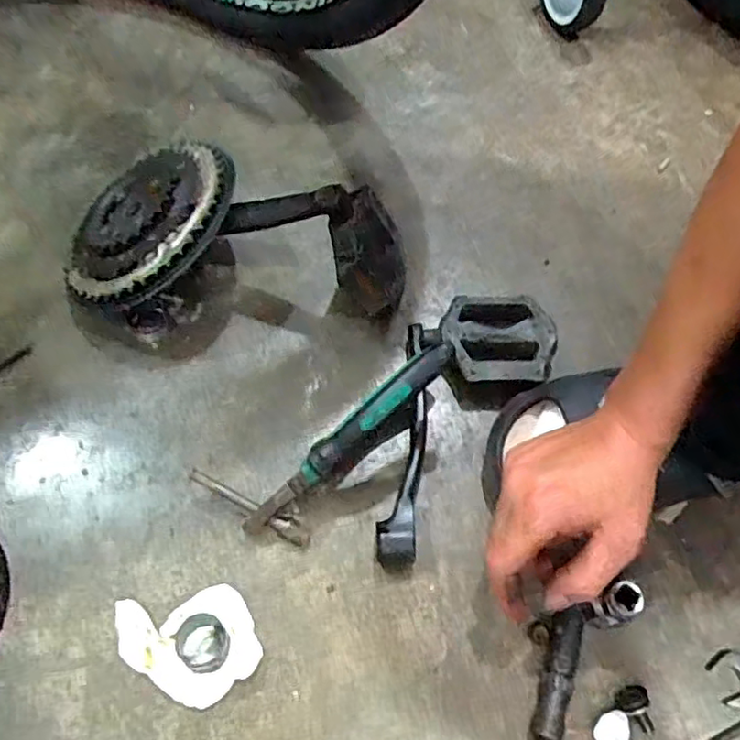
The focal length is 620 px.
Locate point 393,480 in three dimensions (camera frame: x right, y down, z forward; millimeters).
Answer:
(18, 86, 487)

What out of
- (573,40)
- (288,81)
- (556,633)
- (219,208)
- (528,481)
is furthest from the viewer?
(573,40)

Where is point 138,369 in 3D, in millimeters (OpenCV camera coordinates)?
(-192, 0, 517)

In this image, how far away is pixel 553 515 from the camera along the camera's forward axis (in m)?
0.37

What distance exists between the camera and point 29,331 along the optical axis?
527 mm

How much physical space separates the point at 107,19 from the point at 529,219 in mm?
540

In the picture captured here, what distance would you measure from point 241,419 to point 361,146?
341mm

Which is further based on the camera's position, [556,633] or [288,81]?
[288,81]

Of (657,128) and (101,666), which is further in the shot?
(657,128)

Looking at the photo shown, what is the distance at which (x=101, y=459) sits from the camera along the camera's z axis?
47.9cm

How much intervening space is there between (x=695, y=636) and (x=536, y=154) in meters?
0.48

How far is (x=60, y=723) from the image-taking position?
0.40 metres

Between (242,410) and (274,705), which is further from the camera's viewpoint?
(242,410)

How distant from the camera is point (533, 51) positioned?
2.443 feet

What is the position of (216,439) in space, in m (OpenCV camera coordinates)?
(-0.120, 0.054, 0.488)

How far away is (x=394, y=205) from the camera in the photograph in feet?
2.11

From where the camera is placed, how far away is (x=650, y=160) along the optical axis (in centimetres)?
66.6

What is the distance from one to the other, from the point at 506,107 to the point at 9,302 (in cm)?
54.9

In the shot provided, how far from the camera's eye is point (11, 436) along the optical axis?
1.579 feet

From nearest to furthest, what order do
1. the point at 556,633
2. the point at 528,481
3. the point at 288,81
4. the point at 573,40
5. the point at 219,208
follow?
the point at 528,481
the point at 556,633
the point at 219,208
the point at 288,81
the point at 573,40

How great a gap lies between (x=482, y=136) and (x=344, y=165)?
6.05 inches

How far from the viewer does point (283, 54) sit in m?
0.69

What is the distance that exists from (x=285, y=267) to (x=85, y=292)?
0.564 ft
